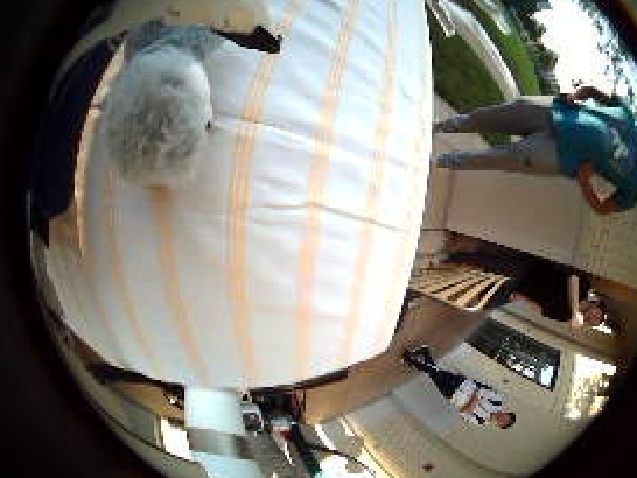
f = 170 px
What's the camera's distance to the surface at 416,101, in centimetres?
It's 15.7 centimetres away.
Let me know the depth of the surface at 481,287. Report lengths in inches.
Looks like 12.1 inches.
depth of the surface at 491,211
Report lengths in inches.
Looks like 38.0 inches.
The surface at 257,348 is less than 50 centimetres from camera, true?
Yes.
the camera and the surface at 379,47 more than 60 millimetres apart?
Yes.
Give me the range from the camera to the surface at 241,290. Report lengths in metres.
Around 0.157 metres.
